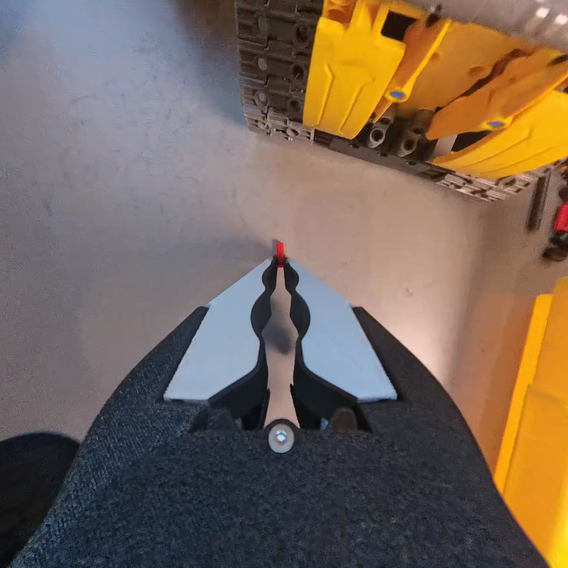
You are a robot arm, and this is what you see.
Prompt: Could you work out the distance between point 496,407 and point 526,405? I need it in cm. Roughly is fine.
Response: 4

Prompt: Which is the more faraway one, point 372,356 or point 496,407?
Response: point 496,407

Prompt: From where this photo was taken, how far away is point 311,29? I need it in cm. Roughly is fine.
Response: 9

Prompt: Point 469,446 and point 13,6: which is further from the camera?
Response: point 13,6

